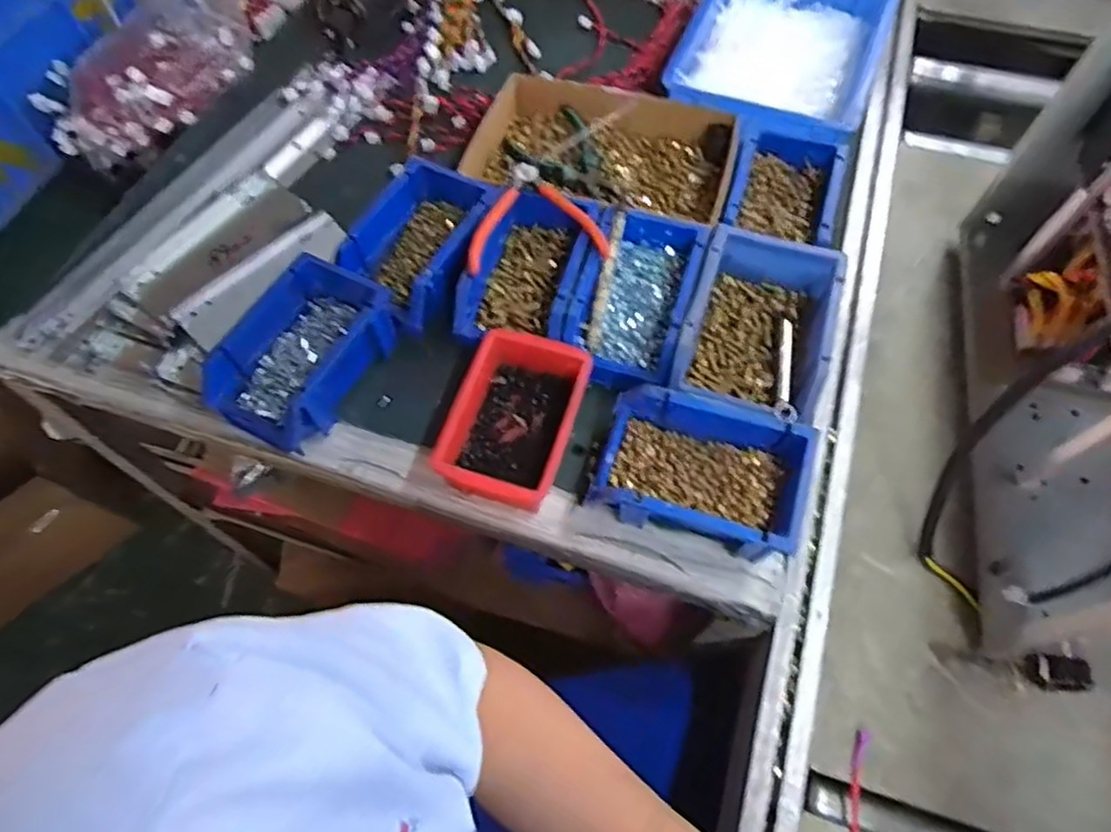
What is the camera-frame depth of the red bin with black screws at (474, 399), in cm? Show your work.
Opposite edges: (541, 336), (483, 497)
Real span across the view ~ 14.8 cm
Span in pixels = sqrt((541 - 483)**2 + (497 - 336)**2) = 171 px
Focal length ~ 650 px
Depth = focal length * real span / span in pixels = 650 * 14.8 / 171 = 56.3 cm
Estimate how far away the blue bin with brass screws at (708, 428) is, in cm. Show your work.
Opposite edges: (603, 447), (805, 506)
Real span across the view ~ 17.0 cm
Span in pixels = sqrt((805 - 603)**2 + (506 - 447)**2) = 210 px
Depth = focal length * real span / span in pixels = 650 * 17.0 / 210 = 52.6 cm
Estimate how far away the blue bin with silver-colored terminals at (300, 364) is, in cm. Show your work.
Opposite edges: (364, 276), (242, 430)
Real span across the view ~ 17.4 cm
Span in pixels = sqrt((364 - 242)**2 + (430 - 276)**2) = 196 px
Depth = focal length * real span / span in pixels = 650 * 17.4 / 196 = 57.7 cm
